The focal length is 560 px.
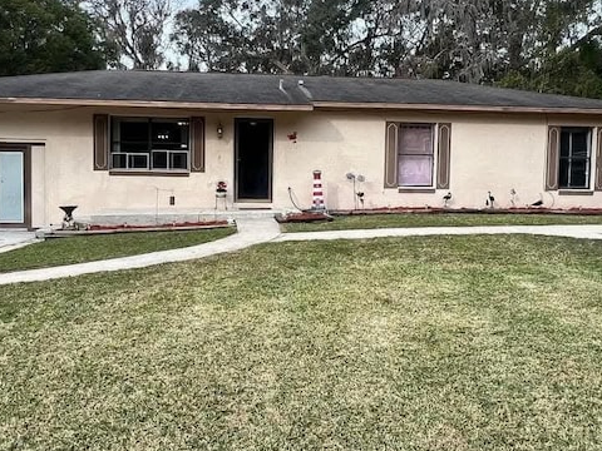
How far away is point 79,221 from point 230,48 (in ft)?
76.1

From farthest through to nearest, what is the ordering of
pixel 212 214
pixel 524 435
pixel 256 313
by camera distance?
pixel 212 214 > pixel 256 313 > pixel 524 435

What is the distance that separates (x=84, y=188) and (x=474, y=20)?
1984 cm

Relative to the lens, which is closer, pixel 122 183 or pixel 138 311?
pixel 138 311

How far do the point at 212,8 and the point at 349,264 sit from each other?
2840 cm

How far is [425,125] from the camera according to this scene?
1235 cm

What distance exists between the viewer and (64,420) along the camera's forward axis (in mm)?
2900

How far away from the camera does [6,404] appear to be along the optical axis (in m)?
3.06

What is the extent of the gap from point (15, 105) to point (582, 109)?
38.7ft

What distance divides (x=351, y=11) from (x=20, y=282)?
91.0 feet

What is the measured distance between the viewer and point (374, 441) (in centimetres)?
277

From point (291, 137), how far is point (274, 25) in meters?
21.7

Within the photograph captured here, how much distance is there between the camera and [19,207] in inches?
440

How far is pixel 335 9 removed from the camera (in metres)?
29.7

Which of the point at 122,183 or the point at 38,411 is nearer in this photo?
the point at 38,411

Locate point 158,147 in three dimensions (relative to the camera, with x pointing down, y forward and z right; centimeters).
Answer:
(-163, 1146, -296)

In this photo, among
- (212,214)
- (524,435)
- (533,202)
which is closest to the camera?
(524,435)

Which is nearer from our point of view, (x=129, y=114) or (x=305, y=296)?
(x=305, y=296)

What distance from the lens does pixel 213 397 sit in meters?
3.18

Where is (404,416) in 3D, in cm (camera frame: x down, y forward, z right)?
(99, 300, 53)

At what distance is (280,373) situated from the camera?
348 cm

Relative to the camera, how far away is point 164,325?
4330mm

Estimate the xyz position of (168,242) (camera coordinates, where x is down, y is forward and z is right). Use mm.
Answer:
(255, 8403, -2001)
